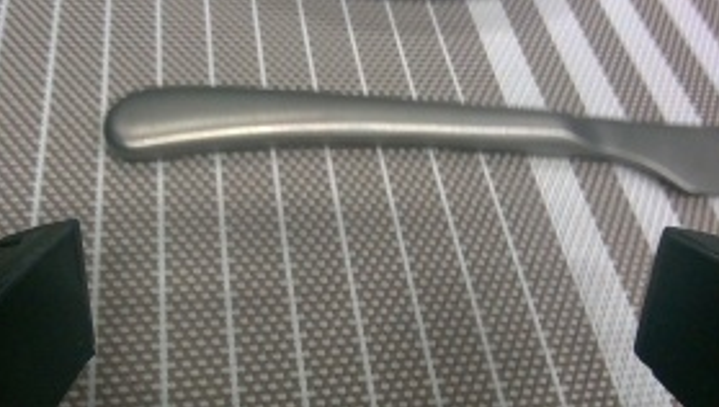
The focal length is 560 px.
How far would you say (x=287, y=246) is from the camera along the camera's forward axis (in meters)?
0.12

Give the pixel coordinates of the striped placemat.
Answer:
(346,341)

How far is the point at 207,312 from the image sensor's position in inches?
4.23

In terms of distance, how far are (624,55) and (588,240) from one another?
6.9 cm

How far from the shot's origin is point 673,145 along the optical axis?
155 millimetres

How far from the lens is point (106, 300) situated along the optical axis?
10.5 centimetres

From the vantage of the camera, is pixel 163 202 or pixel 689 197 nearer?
pixel 163 202

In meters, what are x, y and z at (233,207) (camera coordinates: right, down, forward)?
(-0.028, 0.001, 0.120)

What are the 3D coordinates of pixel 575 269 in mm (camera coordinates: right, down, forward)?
(49, 15, 130)

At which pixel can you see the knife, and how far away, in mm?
(436, 132), 142 mm

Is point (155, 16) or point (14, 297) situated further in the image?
point (155, 16)

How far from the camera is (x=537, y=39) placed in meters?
0.17

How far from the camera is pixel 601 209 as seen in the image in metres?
0.14

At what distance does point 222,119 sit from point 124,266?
0.04 m

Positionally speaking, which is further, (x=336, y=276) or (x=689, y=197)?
(x=689, y=197)

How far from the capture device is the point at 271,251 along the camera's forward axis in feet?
0.38

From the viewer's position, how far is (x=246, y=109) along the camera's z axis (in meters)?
0.13

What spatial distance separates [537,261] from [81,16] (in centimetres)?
12.8

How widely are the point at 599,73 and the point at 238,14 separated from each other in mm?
103
